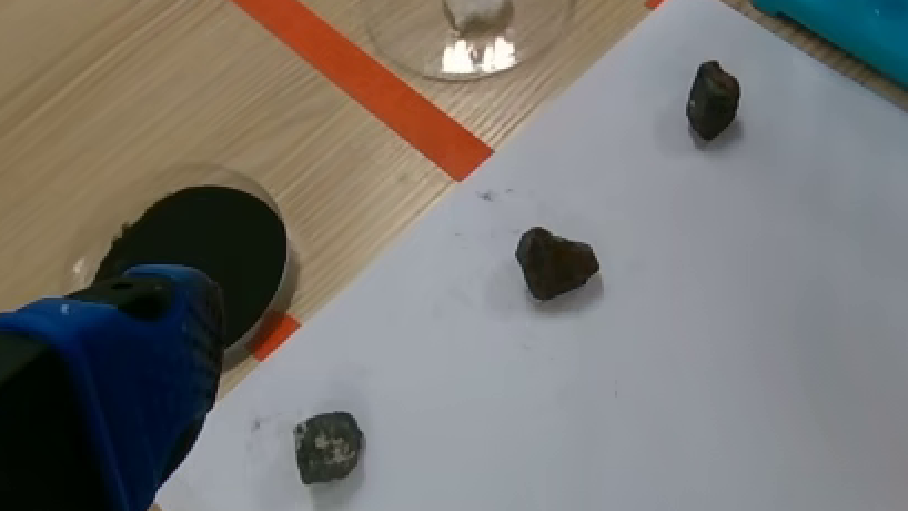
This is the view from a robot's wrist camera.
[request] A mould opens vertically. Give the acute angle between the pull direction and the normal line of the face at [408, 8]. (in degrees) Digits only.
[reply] 0
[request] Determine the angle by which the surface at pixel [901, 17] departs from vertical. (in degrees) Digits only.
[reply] 88
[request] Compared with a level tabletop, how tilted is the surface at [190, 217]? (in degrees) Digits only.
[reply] 2
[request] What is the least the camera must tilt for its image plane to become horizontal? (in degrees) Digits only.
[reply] 31
